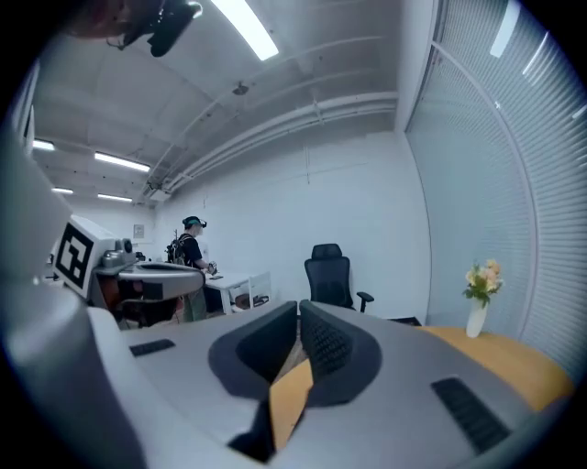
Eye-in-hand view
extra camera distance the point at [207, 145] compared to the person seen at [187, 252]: 1.07 m
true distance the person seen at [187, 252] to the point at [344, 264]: 1.83 m
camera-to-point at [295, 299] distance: 1.95 m
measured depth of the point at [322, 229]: 1.84 m
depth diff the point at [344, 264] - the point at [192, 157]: -1.07 m
